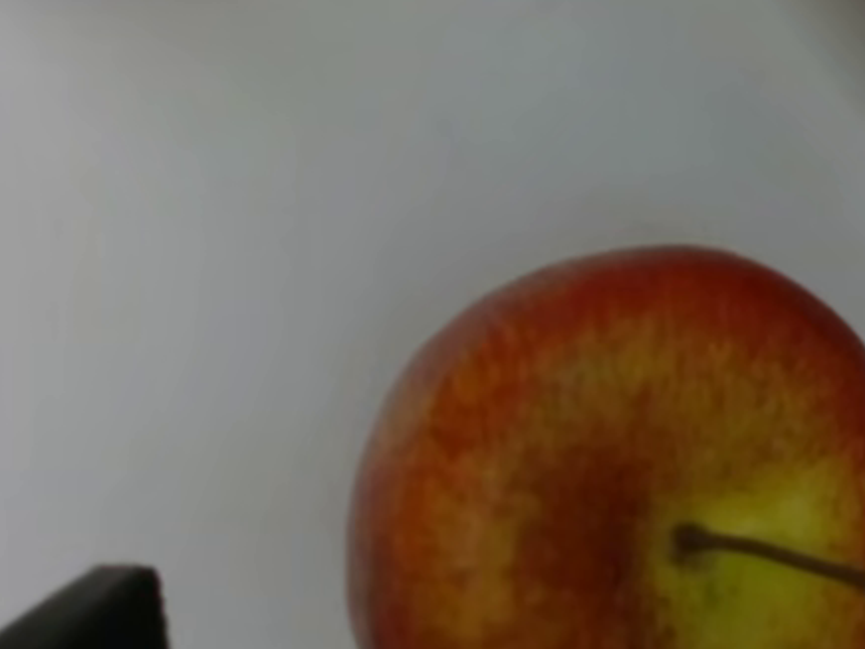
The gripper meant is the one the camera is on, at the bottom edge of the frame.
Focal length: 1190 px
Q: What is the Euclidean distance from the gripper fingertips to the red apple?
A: approx 22 mm
